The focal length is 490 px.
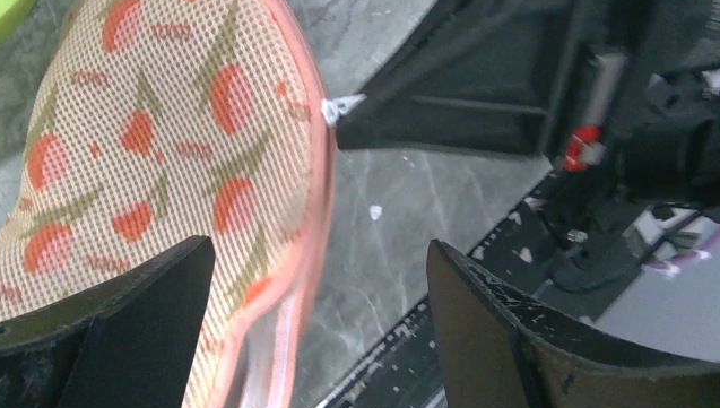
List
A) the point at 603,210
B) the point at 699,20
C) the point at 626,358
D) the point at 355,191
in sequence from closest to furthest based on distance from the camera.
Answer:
the point at 626,358
the point at 699,20
the point at 355,191
the point at 603,210

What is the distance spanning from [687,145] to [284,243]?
29.7cm

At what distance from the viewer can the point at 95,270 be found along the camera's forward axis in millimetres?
229

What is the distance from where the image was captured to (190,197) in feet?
0.723

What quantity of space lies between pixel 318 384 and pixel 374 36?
0.802 ft

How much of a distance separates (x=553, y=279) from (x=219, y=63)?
1.006 feet

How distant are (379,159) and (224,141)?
15.1 cm

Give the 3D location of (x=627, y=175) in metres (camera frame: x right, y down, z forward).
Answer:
(0.208, -0.022, 0.387)

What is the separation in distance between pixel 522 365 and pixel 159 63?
0.676 ft

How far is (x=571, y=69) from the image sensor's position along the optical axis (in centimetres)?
16.1

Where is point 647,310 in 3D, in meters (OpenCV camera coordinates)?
(0.244, 0.090, 0.426)

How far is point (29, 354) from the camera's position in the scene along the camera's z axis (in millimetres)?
61

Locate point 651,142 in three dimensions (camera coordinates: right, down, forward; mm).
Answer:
(214, -45, 365)

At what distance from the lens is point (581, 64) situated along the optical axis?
157mm

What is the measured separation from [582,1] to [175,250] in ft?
0.441

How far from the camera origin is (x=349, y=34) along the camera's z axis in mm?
330

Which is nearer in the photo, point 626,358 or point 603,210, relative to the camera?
point 626,358

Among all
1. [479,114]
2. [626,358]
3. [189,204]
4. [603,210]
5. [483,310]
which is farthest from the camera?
[603,210]

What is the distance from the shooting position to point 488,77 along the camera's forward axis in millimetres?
176

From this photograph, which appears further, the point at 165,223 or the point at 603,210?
the point at 603,210

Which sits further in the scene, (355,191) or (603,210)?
(603,210)

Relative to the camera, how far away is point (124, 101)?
22.7 centimetres

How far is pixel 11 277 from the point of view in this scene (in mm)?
232
